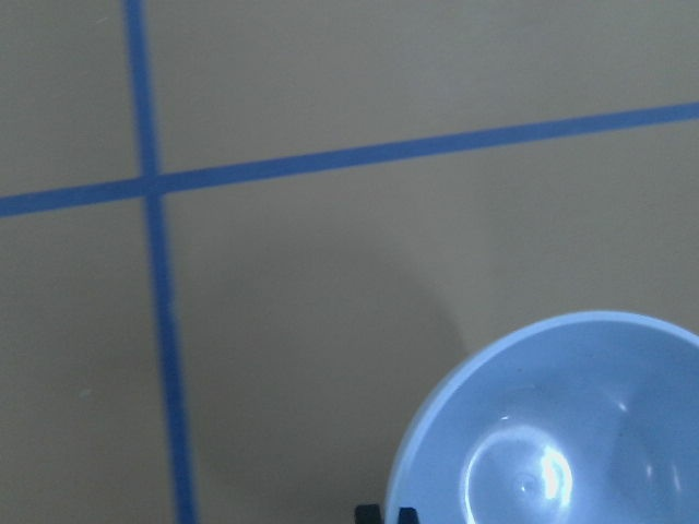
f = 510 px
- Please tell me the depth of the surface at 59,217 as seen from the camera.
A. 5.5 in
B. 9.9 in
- B
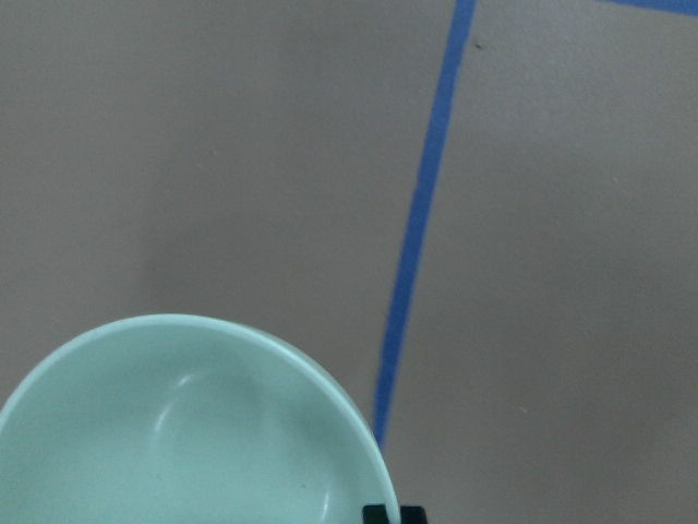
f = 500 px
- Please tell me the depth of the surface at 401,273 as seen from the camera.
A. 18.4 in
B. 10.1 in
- B
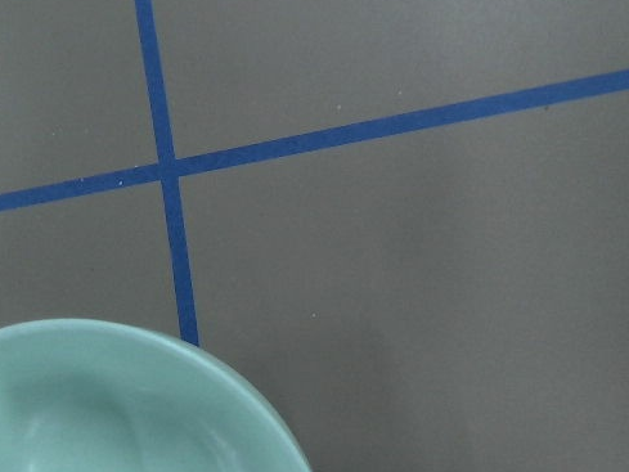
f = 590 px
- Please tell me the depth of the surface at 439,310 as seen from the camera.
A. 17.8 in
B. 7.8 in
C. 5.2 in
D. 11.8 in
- D
